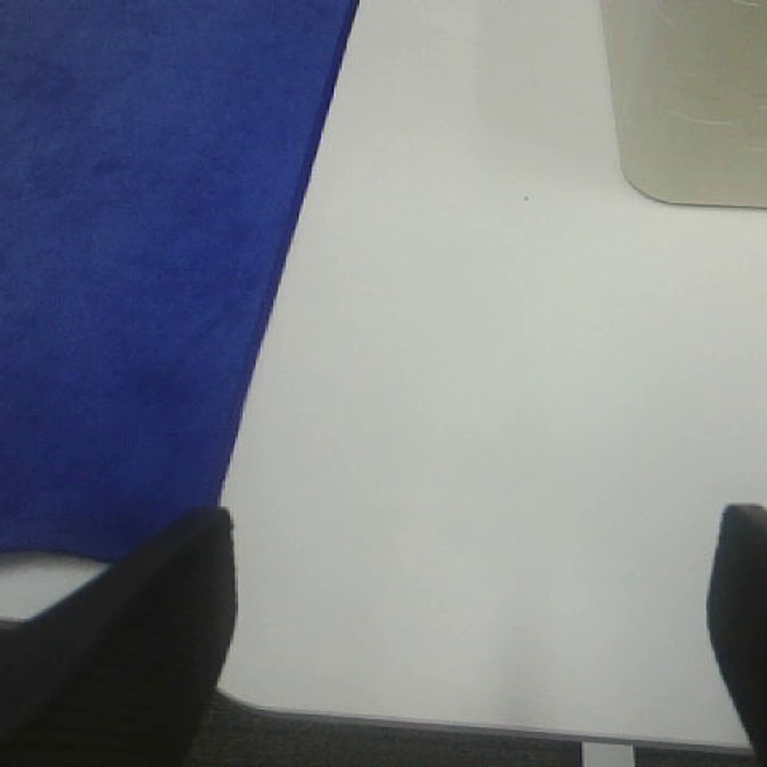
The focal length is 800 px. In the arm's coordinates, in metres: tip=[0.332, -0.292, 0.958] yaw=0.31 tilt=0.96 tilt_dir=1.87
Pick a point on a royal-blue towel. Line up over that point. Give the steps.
Royal-blue towel: pixel (141, 135)
Spot straight below the gripper: (449, 762)
Offset right in the image ≈ -0.174 m
Offset up in the image ≈ 0.315 m
Image right, in the arm's axes = (cos(yaw), sin(yaw)) = (cos(0.31), sin(0.31)) = (0.952, 0.305)
Image up, in the arm's axes = (-sin(yaw), cos(yaw)) = (-0.305, 0.952)
Move = offset right × image right + offset up × image up = -0.174 × (0.952, 0.305) + 0.315 × (-0.305, 0.952) = (-0.262, 0.247) m
New position = tip + move = (0.332, -0.292) + (-0.262, 0.247) = (0.070, -0.045) m
Length of the move = √((-0.262)² + 0.247²) = 0.360 m
Lined up before the move (within 0.02 m)? 0.360 ≥ 0.02, so no
